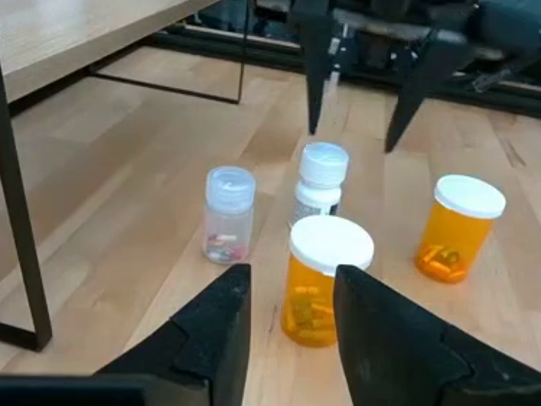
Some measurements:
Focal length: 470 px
which one closer to camera, pixel (28, 279) or pixel (230, 237)?
pixel (28, 279)

which one closer to camera, pixel (220, 233) or pixel (355, 231)?
pixel (355, 231)

which one closer to camera, the cap at (323, 163) or pixel (258, 330)?
pixel (258, 330)

